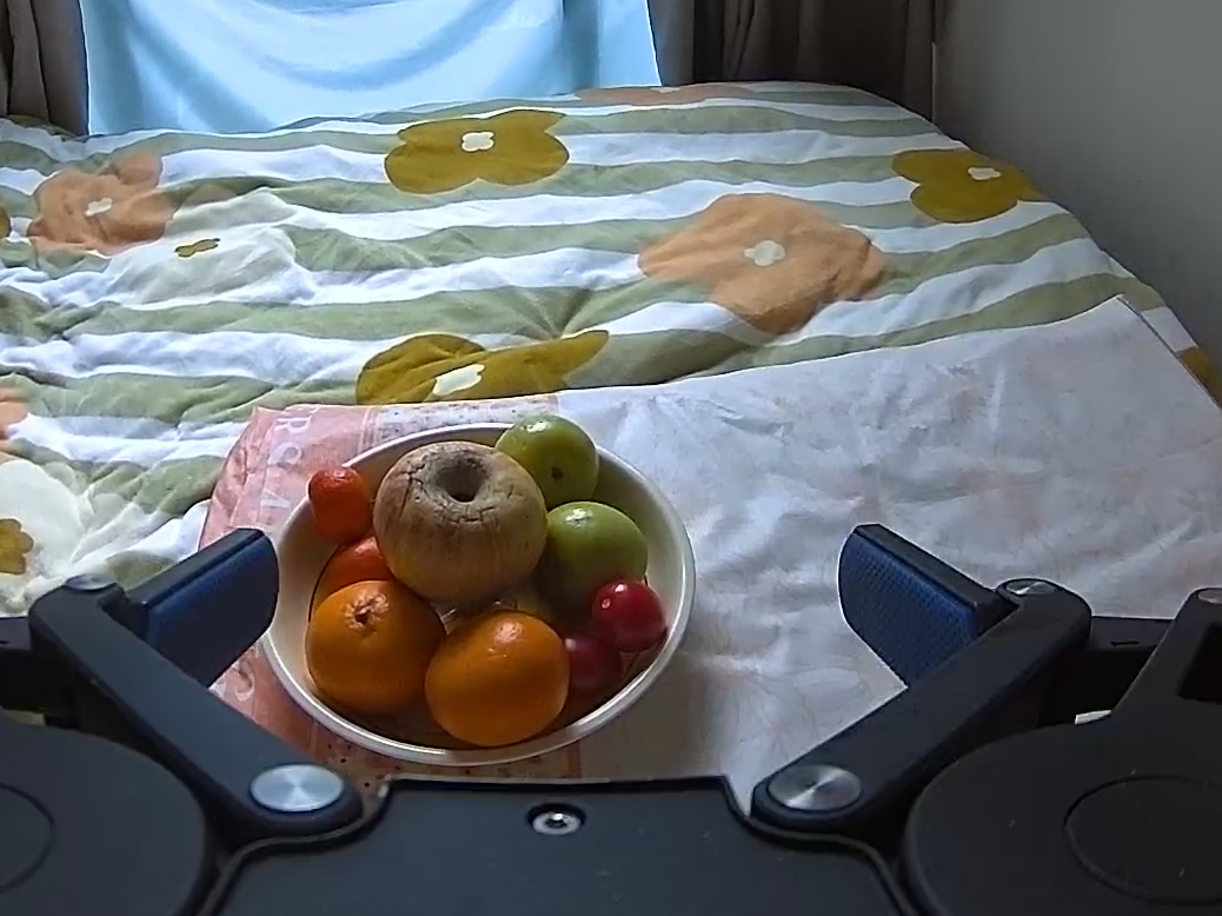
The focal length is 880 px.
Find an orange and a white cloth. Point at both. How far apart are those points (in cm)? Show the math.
Orange: pixel (499, 674), depth ≈ 31.1 cm
White cloth: pixel (1061, 451), depth ≈ 46.6 cm
Difference across the image ≈ 33.1 cm
Depth difference = 46.6 − 31.1 = 15.5 cm
Straight-line distance = √(difference across the image² + depth difference²) = √(33.1² + 15.5²) = 36.5 cm
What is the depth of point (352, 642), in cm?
32.9
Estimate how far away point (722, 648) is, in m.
0.378
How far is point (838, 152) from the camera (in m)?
1.243
